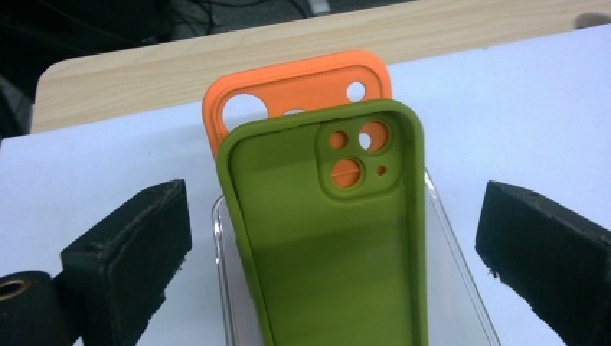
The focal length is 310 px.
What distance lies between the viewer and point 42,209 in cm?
21.7

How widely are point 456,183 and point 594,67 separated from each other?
17.7 cm

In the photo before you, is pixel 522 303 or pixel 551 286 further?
pixel 522 303

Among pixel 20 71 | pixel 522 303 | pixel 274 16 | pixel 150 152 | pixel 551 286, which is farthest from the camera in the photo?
pixel 274 16

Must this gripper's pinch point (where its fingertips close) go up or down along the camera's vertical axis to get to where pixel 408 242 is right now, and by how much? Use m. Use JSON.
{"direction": "down", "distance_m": 0.022}

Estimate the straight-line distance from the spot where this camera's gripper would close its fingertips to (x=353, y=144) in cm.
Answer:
2.0

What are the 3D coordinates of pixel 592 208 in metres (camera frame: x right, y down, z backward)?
(0.197, 0.024, -0.213)

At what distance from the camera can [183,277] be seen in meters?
0.199

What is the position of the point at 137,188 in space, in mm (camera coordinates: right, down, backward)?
(-120, 11, -223)

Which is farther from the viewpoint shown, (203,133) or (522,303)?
(203,133)

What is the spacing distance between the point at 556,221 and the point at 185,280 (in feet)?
0.637

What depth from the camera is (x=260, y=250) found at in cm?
12.1

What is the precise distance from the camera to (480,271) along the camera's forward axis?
0.196m

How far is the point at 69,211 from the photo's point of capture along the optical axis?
21.7 centimetres

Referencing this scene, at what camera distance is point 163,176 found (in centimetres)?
22.7

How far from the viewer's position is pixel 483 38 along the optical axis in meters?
0.313

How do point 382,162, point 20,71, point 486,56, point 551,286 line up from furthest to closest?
point 20,71 → point 486,56 → point 382,162 → point 551,286

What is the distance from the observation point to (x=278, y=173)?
0.376 feet

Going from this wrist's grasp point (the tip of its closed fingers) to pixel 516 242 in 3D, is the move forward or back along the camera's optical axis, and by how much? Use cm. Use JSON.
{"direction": "back", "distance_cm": 3.6}

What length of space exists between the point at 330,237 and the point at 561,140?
0.727 ft

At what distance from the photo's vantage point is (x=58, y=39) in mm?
975

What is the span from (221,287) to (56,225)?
0.406 ft

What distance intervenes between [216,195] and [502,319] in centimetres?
19.7

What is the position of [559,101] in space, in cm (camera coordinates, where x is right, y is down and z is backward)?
(20.6, -5.8, -25.1)

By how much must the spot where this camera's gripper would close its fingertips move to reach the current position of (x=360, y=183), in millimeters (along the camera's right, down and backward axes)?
(12, -3, -7)

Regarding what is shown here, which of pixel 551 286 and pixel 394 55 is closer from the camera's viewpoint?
pixel 551 286

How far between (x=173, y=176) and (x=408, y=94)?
7.66 inches
